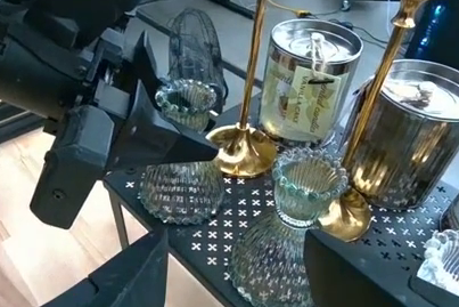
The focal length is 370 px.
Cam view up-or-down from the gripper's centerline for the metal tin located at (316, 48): up
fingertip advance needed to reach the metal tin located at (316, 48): 8.3 inches
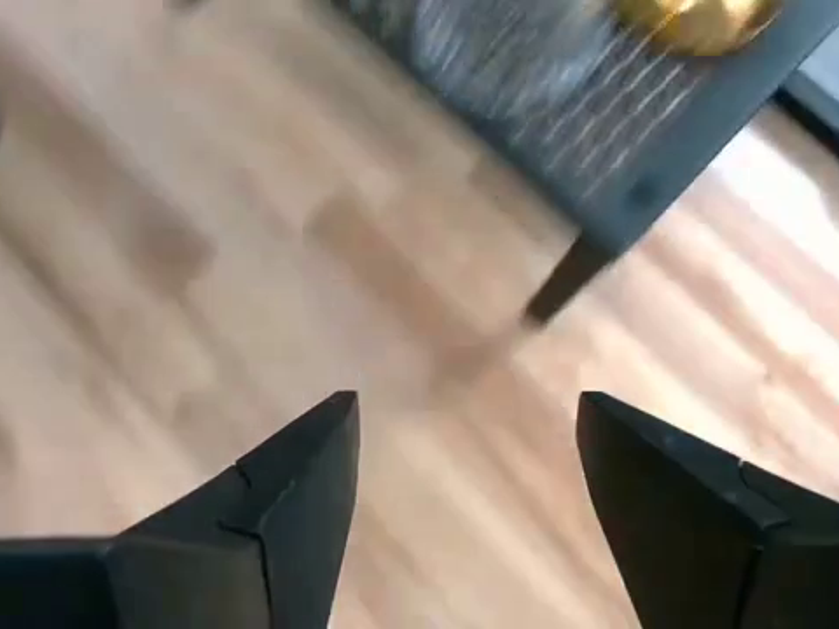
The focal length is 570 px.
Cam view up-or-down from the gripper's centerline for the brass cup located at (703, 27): up
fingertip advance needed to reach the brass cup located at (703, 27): 5.3 inches
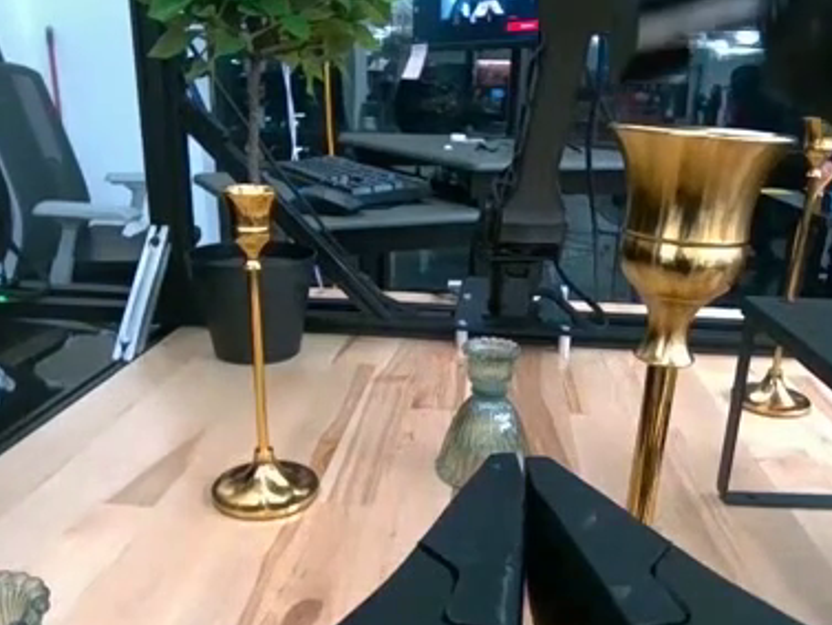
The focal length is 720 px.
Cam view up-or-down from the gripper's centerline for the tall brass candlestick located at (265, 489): down
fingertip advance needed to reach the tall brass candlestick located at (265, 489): 11.7 inches
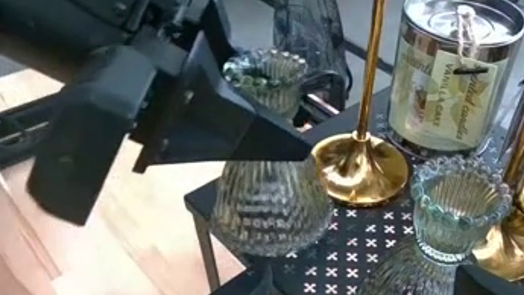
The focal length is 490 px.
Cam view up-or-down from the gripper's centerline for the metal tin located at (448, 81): up
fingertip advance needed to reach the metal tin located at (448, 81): 7.7 inches
